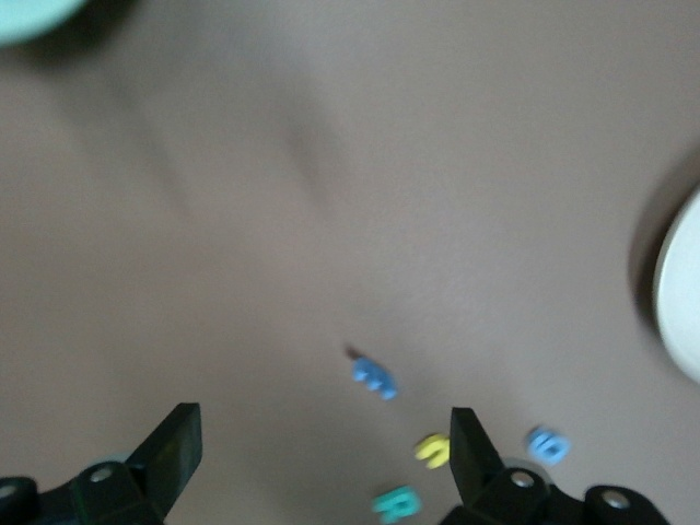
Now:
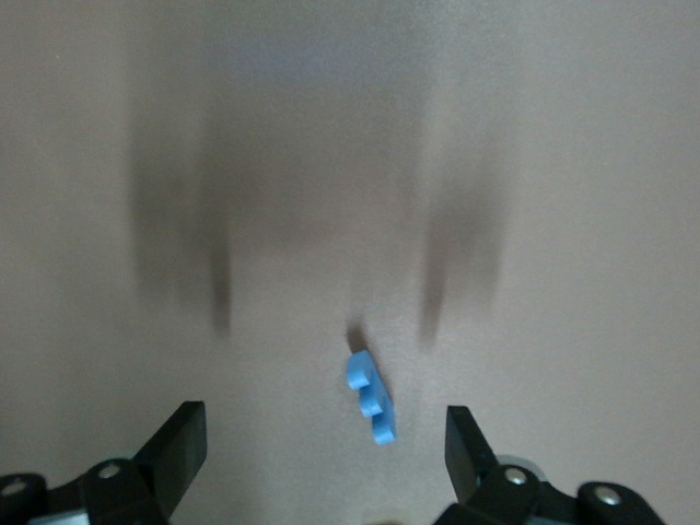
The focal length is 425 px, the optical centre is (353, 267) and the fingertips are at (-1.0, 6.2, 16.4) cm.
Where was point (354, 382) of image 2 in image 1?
[359, 376]
